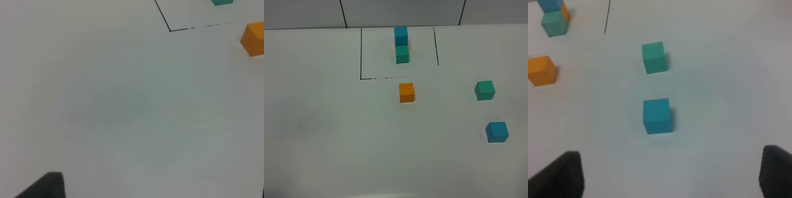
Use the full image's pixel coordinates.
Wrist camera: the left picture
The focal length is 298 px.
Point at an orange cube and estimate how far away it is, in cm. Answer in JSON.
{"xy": [259, 38], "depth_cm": 47.2}
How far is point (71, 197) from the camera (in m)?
0.32
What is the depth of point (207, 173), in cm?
35.4
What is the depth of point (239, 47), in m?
0.52
